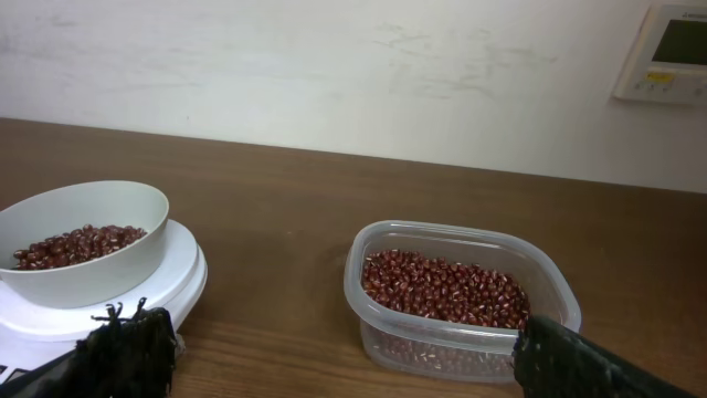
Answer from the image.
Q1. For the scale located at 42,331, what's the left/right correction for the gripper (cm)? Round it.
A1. Close to 21 cm to the left.

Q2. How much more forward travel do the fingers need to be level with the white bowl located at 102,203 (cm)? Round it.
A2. Roughly 21 cm.

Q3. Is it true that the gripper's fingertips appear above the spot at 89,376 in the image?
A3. Yes.

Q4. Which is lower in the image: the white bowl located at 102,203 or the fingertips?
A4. In the image, the fingertips appear lower than the white bowl located at 102,203.

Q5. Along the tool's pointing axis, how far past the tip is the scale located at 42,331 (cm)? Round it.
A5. 11 cm or so.

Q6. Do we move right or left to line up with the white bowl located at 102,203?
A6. Left.

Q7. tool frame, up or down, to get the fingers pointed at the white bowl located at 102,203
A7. Move the gripper down.

